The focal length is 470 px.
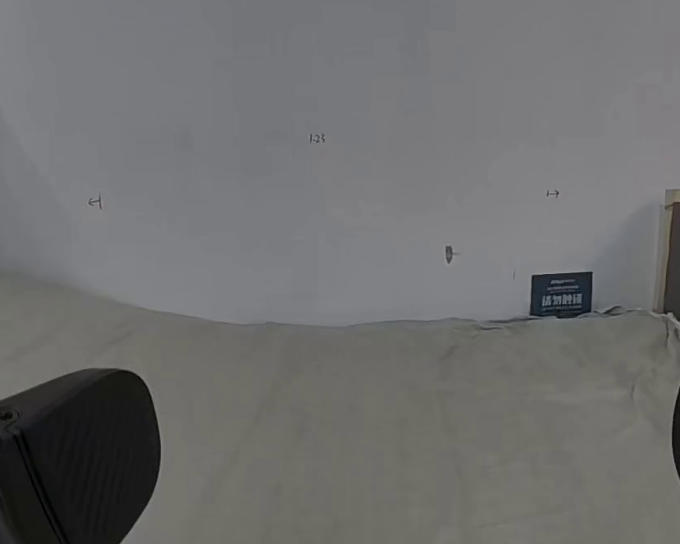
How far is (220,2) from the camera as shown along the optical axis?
1071mm

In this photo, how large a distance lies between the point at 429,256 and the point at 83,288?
100.7 cm

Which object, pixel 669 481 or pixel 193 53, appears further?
pixel 193 53

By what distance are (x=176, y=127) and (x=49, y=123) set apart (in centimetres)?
44.9

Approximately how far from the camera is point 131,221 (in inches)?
48.66

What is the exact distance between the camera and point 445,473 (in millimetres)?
590

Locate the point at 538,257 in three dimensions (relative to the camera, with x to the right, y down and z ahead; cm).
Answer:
(51.4, -2.2, 115.3)

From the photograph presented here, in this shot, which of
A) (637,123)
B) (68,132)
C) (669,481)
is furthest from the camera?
(68,132)

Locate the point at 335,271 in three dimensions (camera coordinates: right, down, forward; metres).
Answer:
(-0.011, -0.001, 1.204)

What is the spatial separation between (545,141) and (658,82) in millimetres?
398

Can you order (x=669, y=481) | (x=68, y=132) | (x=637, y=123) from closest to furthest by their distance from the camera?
1. (x=669, y=481)
2. (x=637, y=123)
3. (x=68, y=132)

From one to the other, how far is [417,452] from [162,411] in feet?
1.308

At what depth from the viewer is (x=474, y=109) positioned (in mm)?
1078

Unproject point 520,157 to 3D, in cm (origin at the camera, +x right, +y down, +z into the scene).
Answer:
(45.8, -27.9, 109.7)

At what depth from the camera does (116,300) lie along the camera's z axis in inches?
50.24

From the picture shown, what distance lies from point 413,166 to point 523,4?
1.724 feet

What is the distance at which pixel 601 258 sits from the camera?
3.734 ft

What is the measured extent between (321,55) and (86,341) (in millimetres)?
876

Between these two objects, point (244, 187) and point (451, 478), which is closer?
point (451, 478)

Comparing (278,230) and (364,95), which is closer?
(364,95)

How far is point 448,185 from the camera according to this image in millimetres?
1131

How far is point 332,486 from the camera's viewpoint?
1.884 ft

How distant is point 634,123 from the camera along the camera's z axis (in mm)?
1040
